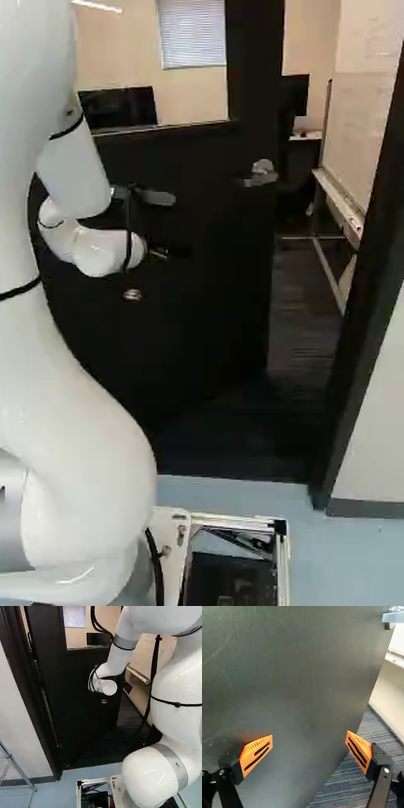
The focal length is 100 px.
Guess how far the spot at [350, 776] is from the lens. In metres, please. Roughly is fine.
Answer: 0.80 metres
Guess how far the spot at [373, 729] is from the lens. In metres, please. Roughly is fine.
Answer: 1.09 metres
Guess how far the spot at [397, 633] is from the lens. In metres, please. Roughly is fine.
Answer: 0.74 metres
Guess how far the spot at [351, 779] is from the lens. In metres, please. Roughly is fine.
Answer: 0.79 metres
Guess how far the spot at [366, 748] is from the lens. In metres, please. Roughly is fine.
Answer: 0.13 metres
Guess how far the spot at [403, 643] is from the lens. In metres, please. Roughly is fine.
Answer: 0.71 metres
How far is the spot at [206, 779] from me, looking through this camera in metres? Roughly is fine.
Answer: 0.09 metres
